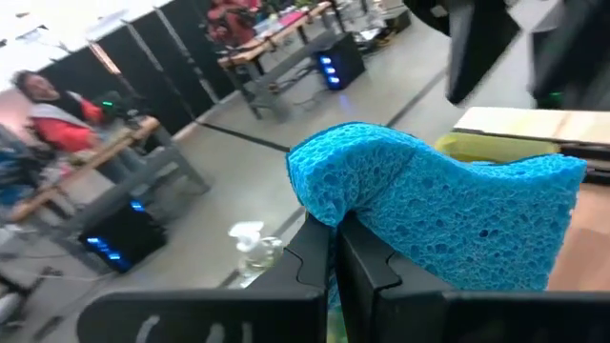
Please tell me the depth of the point at x=582, y=152 as seen from the camera.
Around 0.49m
How far does the camera sit from the point at x=136, y=191?
Around 2.85m
Is it the point at x=127, y=38 or the point at x=63, y=321 that's farther from the camera?
The point at x=127, y=38
between the point at x=285, y=175 and the point at x=174, y=40 which is further from camera
The point at x=174, y=40
How much distance lies between the point at x=582, y=152 and the point at x=63, y=321, point to point?
Around 3.26m
